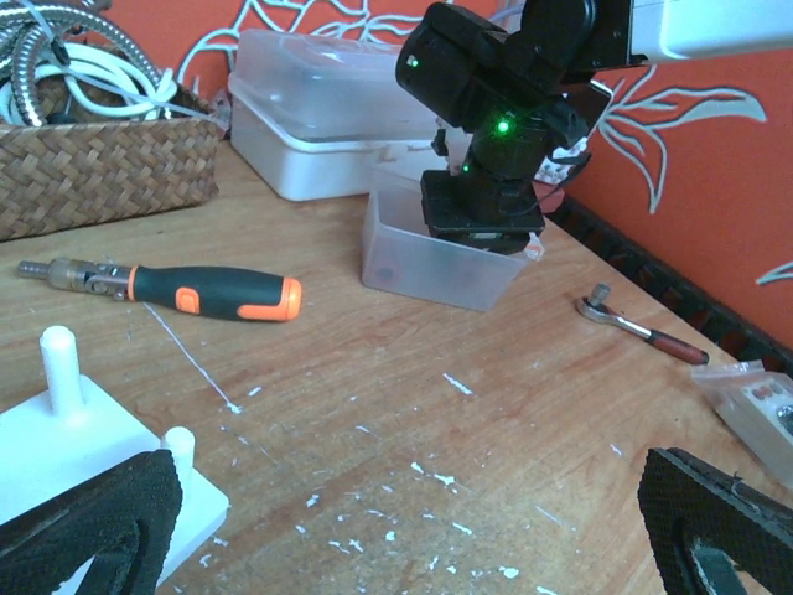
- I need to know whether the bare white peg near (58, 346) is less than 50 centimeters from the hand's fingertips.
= Yes.
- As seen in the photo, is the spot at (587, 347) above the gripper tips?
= Yes.
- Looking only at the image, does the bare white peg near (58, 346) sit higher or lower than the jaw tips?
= Higher.
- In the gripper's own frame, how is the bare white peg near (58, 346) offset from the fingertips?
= 16.0 centimeters left / 4.0 centimeters down / 11.5 centimeters forward.
